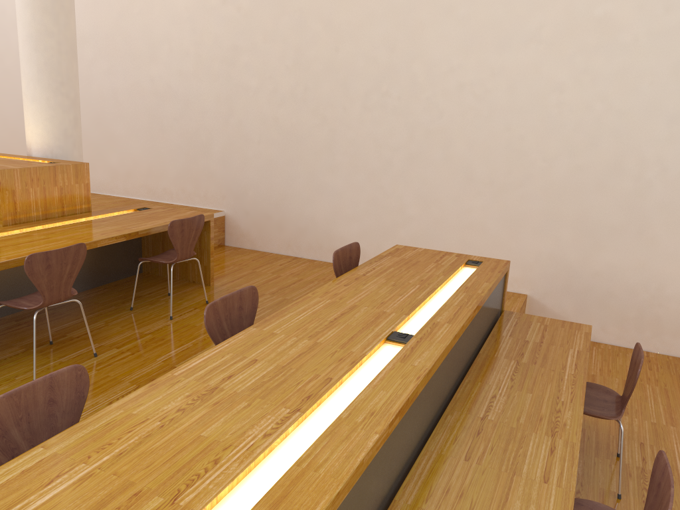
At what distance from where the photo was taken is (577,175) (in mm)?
4764

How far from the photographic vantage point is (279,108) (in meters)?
5.75

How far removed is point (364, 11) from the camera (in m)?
5.21

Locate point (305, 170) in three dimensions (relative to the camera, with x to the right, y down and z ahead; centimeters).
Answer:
(-33, -83, 577)

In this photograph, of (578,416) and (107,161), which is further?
(107,161)

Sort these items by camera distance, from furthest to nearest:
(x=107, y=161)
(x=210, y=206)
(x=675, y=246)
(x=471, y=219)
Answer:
(x=107, y=161) → (x=210, y=206) → (x=471, y=219) → (x=675, y=246)

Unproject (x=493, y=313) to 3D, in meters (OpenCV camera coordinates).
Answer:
(0.90, 0.34, 3.44)

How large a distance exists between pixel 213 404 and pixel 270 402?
0.17 m

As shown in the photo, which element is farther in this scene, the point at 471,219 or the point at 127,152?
the point at 127,152

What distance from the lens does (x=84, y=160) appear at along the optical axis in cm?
694

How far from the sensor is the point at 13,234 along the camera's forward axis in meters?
3.73

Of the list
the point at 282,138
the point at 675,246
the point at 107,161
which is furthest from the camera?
the point at 107,161

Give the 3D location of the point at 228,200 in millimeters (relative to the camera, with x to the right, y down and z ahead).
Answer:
(-1173, -578, 6212)

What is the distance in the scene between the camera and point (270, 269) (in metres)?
5.47

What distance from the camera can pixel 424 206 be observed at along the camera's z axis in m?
5.34

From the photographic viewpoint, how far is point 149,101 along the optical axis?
638 centimetres

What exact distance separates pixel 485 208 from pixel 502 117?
0.78m

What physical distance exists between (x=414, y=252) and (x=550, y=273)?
5.81ft

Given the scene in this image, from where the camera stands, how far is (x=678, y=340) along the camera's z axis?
470cm

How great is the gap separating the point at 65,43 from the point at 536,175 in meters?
3.96

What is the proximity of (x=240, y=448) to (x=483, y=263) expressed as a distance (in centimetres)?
240

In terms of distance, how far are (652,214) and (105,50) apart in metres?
5.71

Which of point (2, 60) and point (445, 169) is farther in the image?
point (2, 60)
